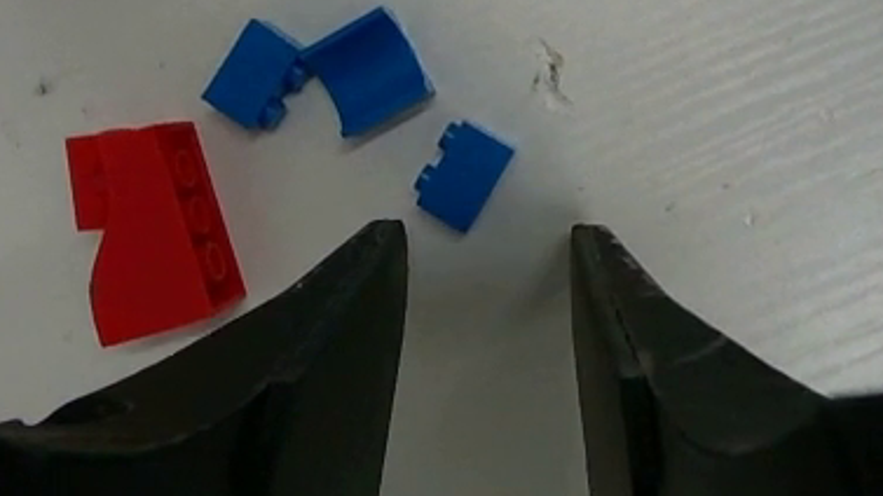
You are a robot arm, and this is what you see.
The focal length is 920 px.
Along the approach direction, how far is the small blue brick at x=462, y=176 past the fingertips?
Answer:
0.8 cm
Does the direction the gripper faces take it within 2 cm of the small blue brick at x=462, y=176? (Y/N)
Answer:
Y
